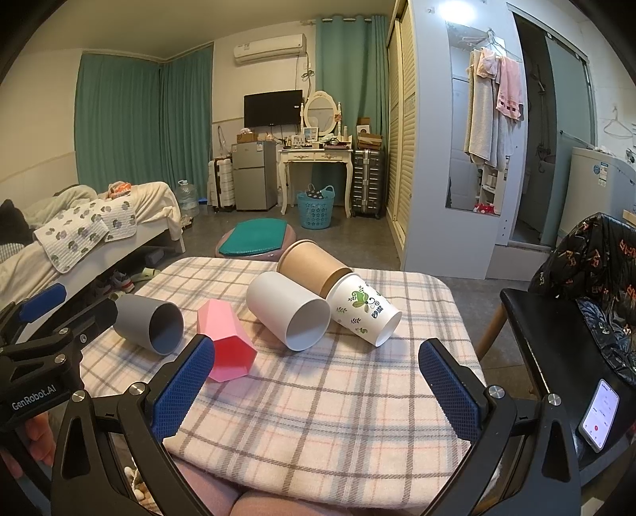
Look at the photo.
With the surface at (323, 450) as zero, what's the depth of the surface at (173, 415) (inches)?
-4.4
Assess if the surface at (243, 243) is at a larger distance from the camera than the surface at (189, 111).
no
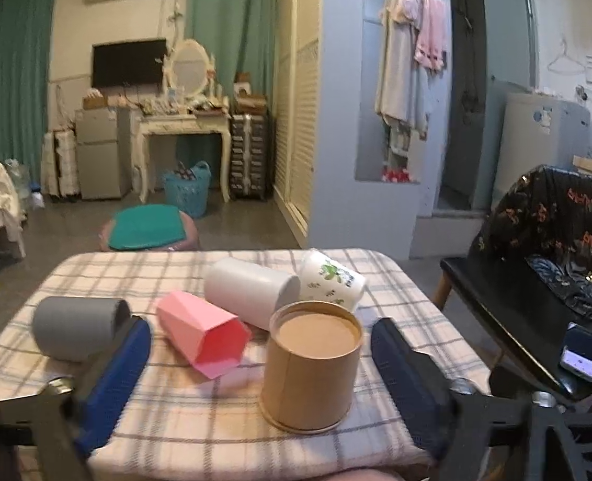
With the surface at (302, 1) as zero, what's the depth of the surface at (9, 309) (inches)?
-26.9
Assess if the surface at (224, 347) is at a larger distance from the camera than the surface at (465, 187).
no
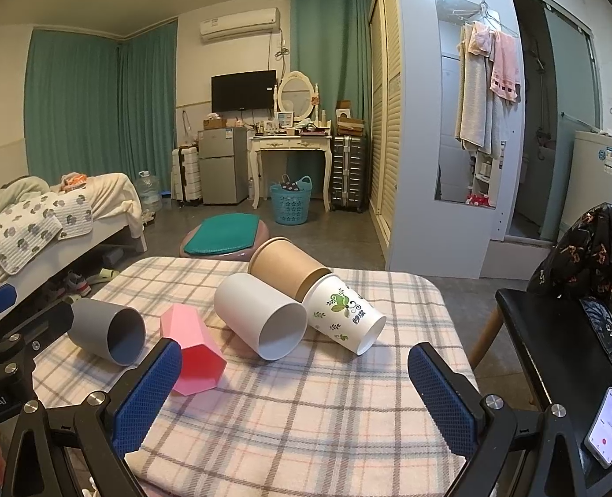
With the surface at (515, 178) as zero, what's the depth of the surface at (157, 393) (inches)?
-42.6
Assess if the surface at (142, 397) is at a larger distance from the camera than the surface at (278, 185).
no
